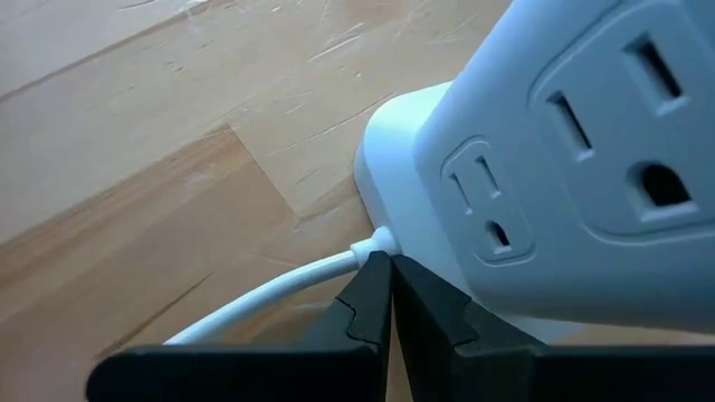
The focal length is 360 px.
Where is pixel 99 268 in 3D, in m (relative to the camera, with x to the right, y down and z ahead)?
(-0.076, 0.019, 0.106)

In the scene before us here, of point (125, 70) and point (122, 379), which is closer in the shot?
point (122, 379)

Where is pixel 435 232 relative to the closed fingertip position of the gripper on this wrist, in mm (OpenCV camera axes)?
(13, -10, 1)

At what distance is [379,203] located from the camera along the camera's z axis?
0.11 meters

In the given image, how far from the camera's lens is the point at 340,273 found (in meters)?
0.11

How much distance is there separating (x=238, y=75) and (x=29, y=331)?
99 mm

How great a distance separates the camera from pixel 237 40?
133 millimetres

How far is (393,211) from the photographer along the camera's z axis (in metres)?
0.11

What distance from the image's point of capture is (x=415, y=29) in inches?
5.89

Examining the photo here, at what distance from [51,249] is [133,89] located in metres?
0.06

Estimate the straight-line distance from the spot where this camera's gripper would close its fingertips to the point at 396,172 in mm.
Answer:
29

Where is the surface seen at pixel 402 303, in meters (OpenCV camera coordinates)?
(0.011, 0.024, 0.089)

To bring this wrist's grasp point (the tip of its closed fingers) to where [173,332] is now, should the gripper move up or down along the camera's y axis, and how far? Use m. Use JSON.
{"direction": "down", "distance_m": 0.019}

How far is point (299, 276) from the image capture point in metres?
0.10

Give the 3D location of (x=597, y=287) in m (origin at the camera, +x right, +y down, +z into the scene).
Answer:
(0.043, 0.015, 0.066)

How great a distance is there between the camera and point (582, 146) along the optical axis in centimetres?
6.0

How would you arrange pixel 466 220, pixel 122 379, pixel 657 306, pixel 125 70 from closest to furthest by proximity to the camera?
pixel 122 379 → pixel 657 306 → pixel 466 220 → pixel 125 70

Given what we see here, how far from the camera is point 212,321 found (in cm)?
10.1

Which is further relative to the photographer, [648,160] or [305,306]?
[305,306]

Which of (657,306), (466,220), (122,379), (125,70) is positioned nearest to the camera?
(122,379)

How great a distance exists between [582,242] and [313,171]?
8.5 centimetres

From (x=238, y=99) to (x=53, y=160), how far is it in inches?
2.33

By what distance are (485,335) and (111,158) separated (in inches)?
4.69

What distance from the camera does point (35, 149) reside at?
0.11 m

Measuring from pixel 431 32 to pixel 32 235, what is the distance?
0.16 meters

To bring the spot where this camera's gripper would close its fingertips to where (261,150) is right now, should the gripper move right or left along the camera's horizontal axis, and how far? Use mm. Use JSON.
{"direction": "left", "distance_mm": 44}

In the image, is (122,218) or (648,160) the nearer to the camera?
(648,160)
